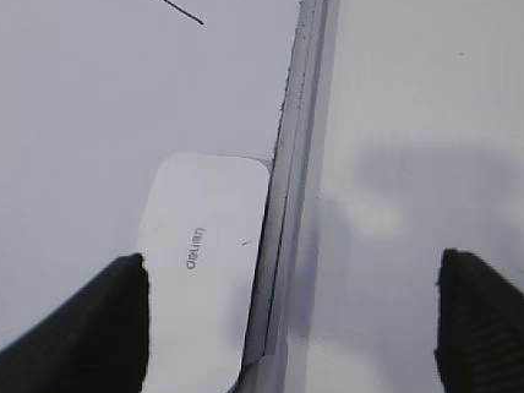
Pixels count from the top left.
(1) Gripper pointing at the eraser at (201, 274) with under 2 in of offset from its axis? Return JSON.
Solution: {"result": false}
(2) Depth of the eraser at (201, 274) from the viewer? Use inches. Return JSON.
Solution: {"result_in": 11.3}
